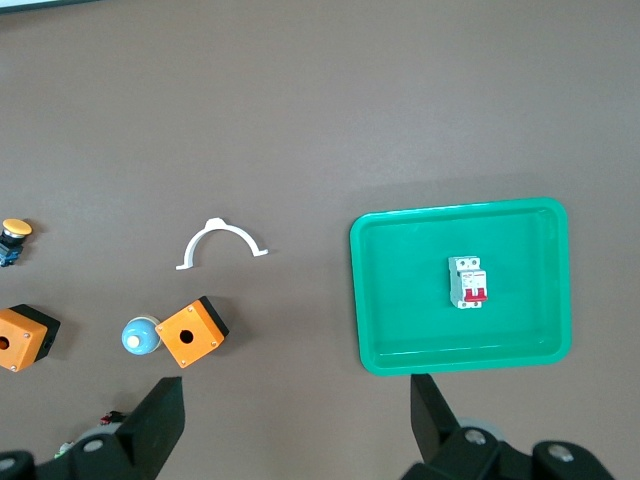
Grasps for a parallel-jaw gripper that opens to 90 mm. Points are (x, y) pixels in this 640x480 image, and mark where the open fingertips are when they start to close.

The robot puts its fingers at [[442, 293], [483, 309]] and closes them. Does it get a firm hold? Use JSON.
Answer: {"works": true}

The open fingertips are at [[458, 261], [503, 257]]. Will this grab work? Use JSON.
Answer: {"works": false, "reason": "slips"}

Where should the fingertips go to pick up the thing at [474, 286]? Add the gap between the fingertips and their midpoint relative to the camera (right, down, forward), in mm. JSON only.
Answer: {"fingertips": [[441, 286], [493, 279]], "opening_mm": 78, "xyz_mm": [221, 64, 588]}

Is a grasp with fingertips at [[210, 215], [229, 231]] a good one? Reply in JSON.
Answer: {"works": false, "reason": "finger_hits_object"}

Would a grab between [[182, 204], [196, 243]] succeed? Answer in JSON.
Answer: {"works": false, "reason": "finger_hits_object"}

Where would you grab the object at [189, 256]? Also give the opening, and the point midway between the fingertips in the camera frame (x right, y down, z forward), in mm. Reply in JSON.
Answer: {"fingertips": [[214, 212], [218, 235]], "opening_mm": 38, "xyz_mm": [-173, -29, 633]}

